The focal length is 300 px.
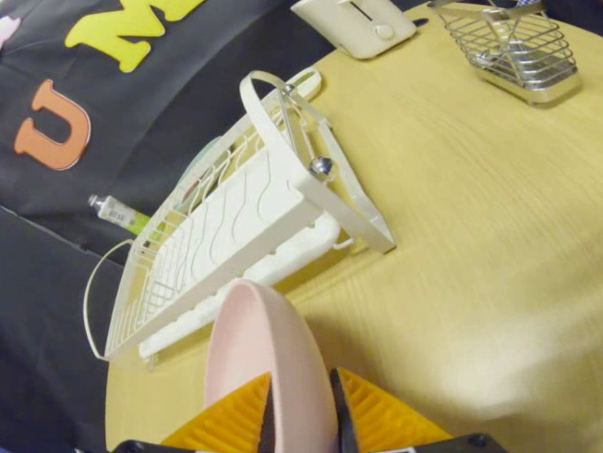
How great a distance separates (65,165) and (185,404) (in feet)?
2.957

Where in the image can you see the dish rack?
(247, 222)

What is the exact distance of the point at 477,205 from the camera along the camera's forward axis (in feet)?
0.580

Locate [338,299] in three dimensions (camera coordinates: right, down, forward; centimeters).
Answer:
(2.9, 6.4, 22.5)

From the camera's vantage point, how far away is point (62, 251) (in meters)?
0.779

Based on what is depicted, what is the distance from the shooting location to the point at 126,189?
832 mm

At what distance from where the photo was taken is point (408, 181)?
235 mm

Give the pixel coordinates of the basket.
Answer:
(515, 46)

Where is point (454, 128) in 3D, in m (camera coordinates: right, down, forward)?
(0.135, -0.104, 0.226)

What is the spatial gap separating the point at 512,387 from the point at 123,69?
0.939 m

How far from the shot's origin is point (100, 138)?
69.1 centimetres

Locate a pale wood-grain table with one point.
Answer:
[534, 240]

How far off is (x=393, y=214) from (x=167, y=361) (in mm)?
388

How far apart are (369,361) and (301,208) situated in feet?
0.400

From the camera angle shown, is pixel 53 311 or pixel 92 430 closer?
pixel 92 430

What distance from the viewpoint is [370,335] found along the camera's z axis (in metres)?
0.186

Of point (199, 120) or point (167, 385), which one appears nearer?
point (167, 385)

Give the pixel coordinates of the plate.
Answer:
(275, 379)

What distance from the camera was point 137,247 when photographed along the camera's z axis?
0.457 m

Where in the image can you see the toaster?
[354, 14]

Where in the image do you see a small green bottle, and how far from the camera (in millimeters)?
(120,214), 584 millimeters

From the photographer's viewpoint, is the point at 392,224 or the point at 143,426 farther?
the point at 143,426

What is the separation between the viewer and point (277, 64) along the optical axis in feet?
2.068
